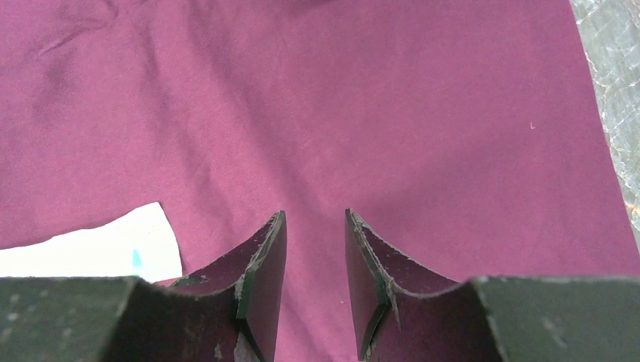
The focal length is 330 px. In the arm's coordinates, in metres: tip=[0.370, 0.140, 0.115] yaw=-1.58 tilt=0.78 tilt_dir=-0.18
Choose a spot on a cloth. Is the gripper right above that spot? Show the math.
Cloth: pixel (236, 109)
Going straight down, the gripper lands at: (293, 187)
Error right in the picture ≈ -0.042 m
Error up in the picture ≈ 0.059 m
Picture right, in the arm's axes = (cos(yaw), sin(yaw)) = (cos(-1.58), sin(-1.58)) = (-0.009, -1.000)
Picture up, in the arm's axes = (-sin(yaw), cos(yaw)) = (1.000, -0.009)
Move = error right × picture right + error up × picture up = -0.042 × (-0.009, -1.000) + 0.059 × (1.000, -0.009) = (0.059, 0.041) m
New position = tip + move = (0.370, 0.140) + (0.059, 0.041) = (0.429, 0.181) m
Distance to move = √(0.059² + 0.041²) = 0.072 m
Lined up (within 0.02 m)? 0.072 ≥ 0.02, so no
